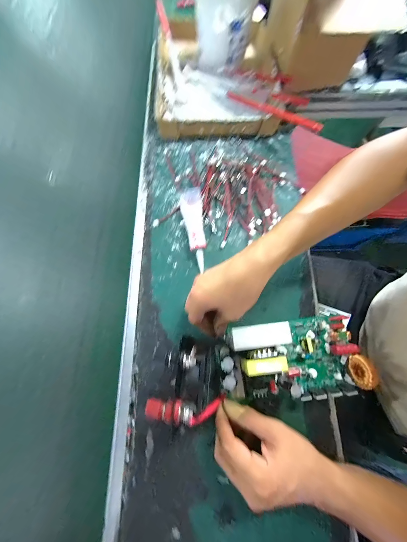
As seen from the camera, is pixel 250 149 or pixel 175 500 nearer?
pixel 175 500

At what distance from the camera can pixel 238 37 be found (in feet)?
1.329

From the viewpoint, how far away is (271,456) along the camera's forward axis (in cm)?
21.0

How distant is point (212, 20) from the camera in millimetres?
382

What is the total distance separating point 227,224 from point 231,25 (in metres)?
0.380

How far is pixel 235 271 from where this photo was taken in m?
0.219

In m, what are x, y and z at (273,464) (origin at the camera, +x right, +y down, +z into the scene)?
(0.068, 0.190, 0.204)

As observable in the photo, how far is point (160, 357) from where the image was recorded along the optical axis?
28.9 cm

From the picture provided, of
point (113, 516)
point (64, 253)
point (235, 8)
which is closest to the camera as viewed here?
point (113, 516)

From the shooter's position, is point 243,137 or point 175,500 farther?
point 243,137

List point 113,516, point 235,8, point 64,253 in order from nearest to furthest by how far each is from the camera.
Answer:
point 113,516
point 235,8
point 64,253

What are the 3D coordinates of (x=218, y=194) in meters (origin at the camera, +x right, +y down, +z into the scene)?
(0.026, -0.133, 0.361)

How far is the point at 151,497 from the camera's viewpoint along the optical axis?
0.250m

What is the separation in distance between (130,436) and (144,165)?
429 mm

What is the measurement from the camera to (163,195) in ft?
1.206

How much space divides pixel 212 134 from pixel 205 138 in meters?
0.014

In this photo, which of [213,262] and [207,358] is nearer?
[207,358]

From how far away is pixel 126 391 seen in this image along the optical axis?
0.932 ft

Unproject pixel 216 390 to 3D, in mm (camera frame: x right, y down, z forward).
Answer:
(18, 159, 276)

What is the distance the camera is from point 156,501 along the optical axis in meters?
0.250

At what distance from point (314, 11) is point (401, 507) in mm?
646

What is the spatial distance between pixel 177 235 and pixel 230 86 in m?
0.337

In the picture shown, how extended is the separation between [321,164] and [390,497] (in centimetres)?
96.5
